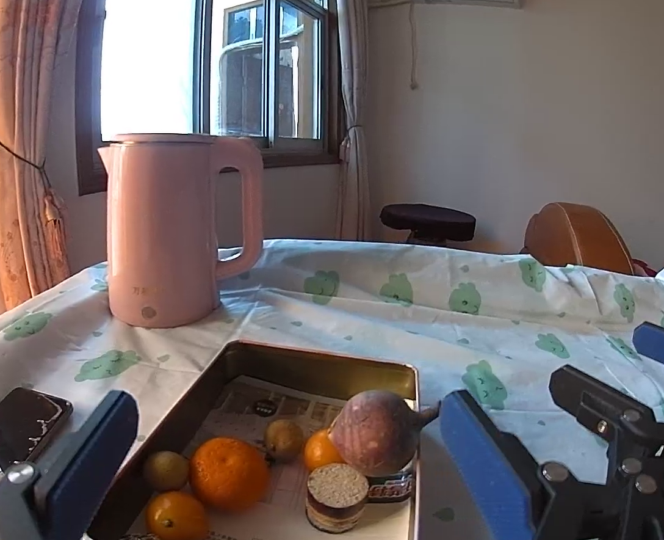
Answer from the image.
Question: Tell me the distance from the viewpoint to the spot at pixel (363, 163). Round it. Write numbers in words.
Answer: two hundred forty centimetres

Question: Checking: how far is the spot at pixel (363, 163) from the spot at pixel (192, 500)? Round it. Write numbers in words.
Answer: two hundred forty-one centimetres

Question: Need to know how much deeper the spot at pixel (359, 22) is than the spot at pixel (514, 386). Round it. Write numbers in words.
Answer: one hundred seventy-six centimetres

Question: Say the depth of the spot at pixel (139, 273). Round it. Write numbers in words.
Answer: thirty-six centimetres

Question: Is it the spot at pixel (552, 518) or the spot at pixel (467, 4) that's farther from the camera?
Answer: the spot at pixel (467, 4)

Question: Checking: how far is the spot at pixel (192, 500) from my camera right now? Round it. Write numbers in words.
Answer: fifteen centimetres

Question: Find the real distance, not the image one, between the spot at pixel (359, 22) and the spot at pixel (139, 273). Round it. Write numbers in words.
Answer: two hundred forty-one centimetres

